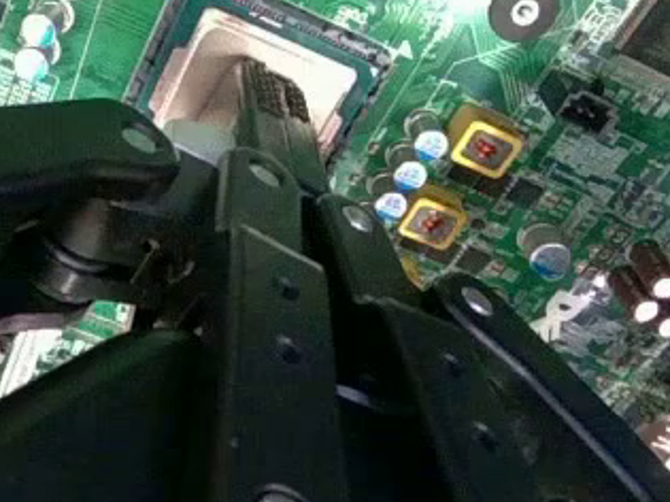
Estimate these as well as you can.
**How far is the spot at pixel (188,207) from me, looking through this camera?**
113 millimetres

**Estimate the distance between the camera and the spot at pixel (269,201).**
114 millimetres

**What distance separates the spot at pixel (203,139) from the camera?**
130 millimetres

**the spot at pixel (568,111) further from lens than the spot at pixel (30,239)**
yes

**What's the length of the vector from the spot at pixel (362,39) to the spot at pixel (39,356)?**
104 millimetres

